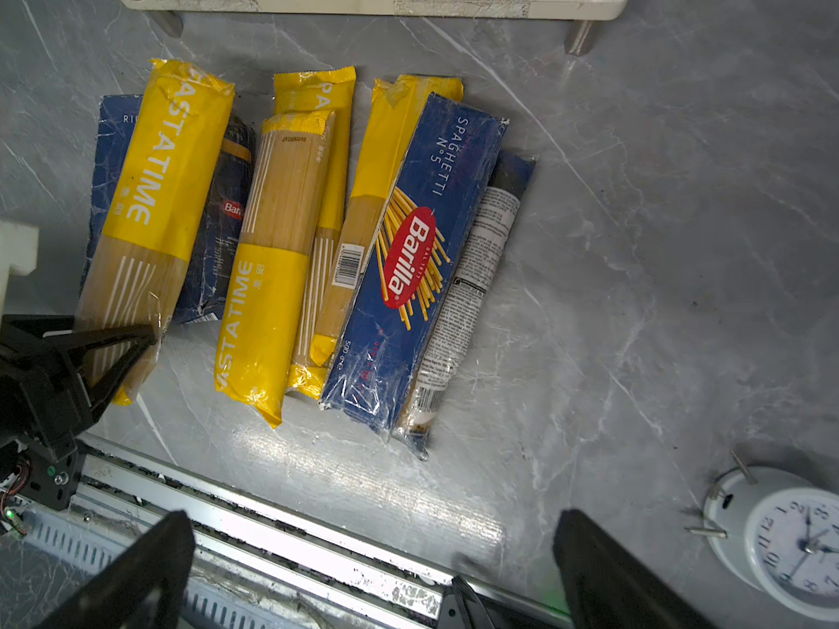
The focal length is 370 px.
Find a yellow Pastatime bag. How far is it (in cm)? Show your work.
Location: (162, 188)
Edge pixels: (120, 326), (200, 69)
Size in pixels = √((200 - 120)² + (326 - 69)²) = 269 px
Actual size ≈ 20.7 cm
Distance from the camera = focal length × actual size / size in pixels = 370 × 20.7 / 269 = 28.5 cm
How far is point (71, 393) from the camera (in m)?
0.24
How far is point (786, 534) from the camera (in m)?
0.26
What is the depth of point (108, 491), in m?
0.41
